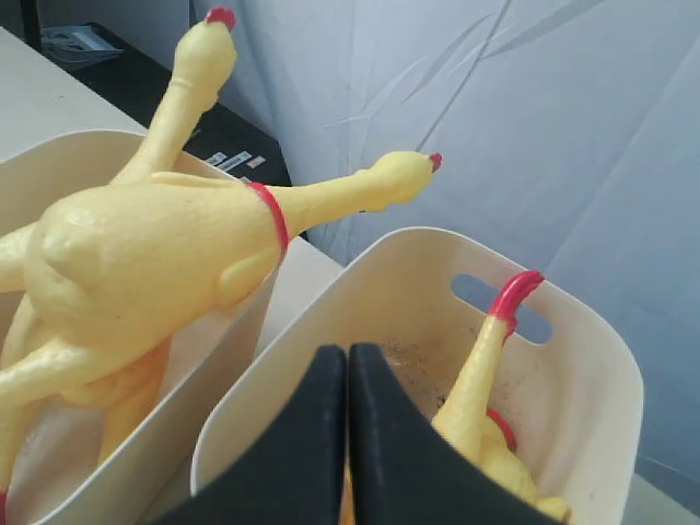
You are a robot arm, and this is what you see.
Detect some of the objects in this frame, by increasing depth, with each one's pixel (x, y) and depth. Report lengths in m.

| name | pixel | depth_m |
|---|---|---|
| yellow rubber chicken | [107, 275] | 0.232 |
| yellow rubber chicken | [464, 421] | 0.276 |
| beige plastic bin | [56, 482] | 0.335 |
| beige plastic bin | [572, 401] | 0.343 |

